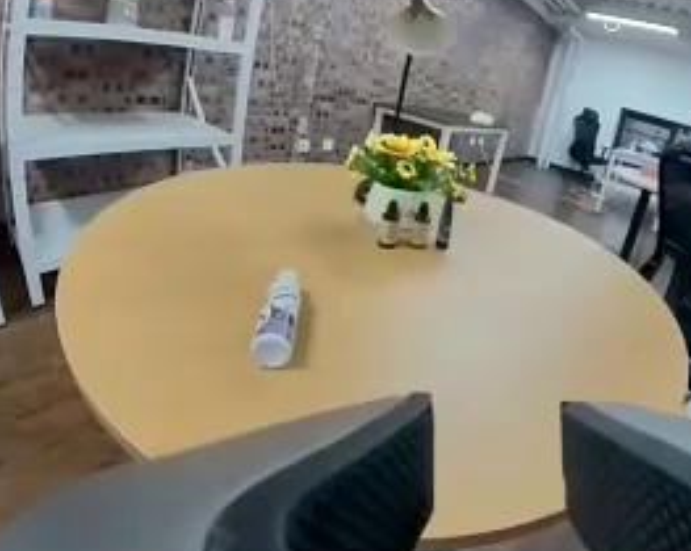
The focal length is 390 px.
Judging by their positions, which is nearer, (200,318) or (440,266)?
(200,318)

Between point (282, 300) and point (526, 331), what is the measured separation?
1.005ft

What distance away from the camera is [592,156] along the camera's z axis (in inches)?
178.49

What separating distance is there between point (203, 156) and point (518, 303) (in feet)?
7.578

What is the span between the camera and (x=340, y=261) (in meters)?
0.620

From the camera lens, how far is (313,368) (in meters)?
0.415

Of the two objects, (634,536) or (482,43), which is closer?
(634,536)

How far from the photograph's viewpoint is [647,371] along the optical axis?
410 millimetres

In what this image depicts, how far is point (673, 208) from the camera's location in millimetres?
1043

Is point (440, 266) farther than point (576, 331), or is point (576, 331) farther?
point (440, 266)

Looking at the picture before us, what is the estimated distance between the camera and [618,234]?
320.9cm

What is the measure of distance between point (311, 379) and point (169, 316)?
0.179 meters

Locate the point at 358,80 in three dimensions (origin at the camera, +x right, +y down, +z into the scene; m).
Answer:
(0.037, -1.549, 2.984)

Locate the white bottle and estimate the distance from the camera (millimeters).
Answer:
[279,316], 422 millimeters

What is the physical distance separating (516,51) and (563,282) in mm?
5090

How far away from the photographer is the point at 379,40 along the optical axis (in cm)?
291.8

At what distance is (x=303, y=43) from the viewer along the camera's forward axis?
252.2 cm

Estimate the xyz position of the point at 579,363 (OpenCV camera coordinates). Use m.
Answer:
(0.275, 0.119, 0.430)
